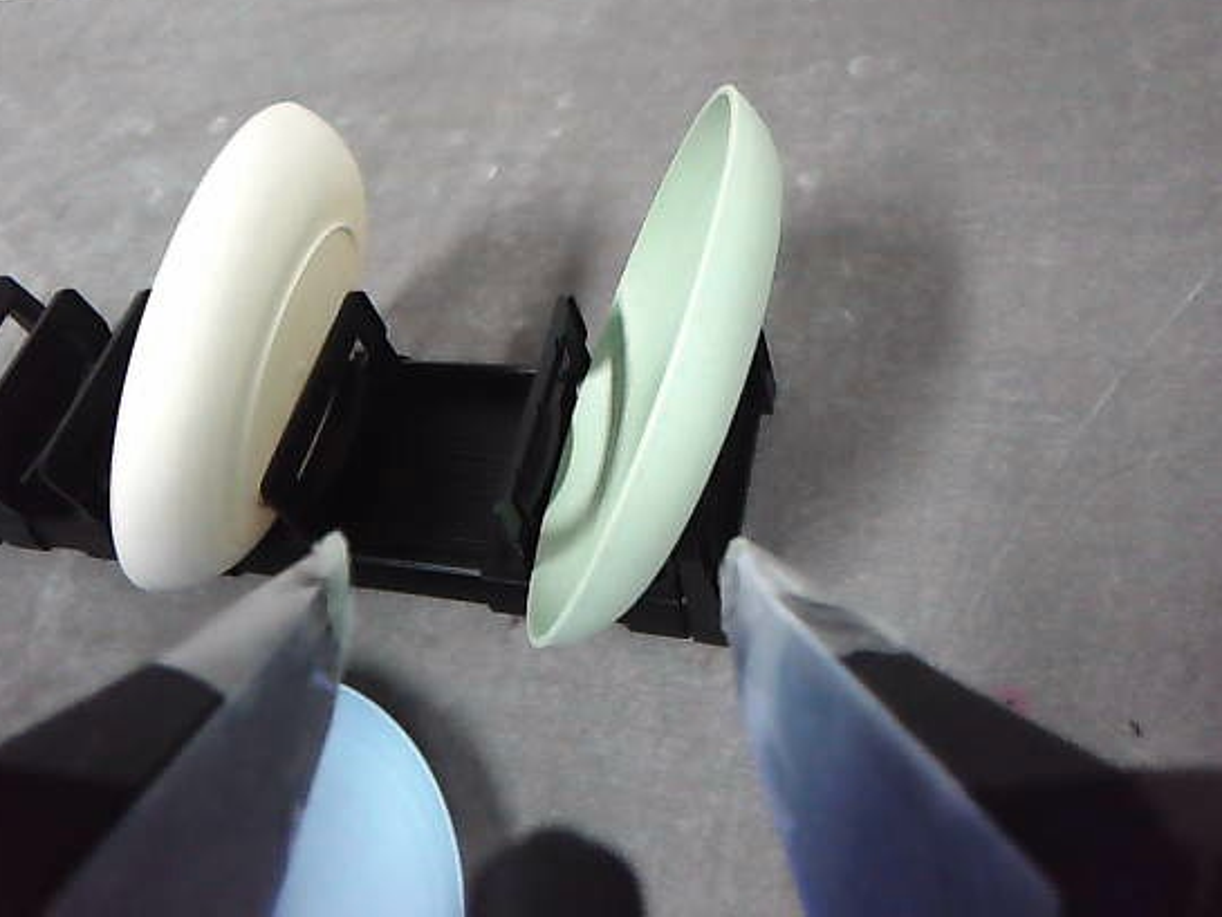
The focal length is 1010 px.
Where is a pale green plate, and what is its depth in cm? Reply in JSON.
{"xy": [669, 368], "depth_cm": 25.4}
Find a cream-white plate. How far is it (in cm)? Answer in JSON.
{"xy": [234, 368], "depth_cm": 32.9}
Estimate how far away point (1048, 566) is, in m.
0.361
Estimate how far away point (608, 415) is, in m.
0.436
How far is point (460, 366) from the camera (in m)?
0.478
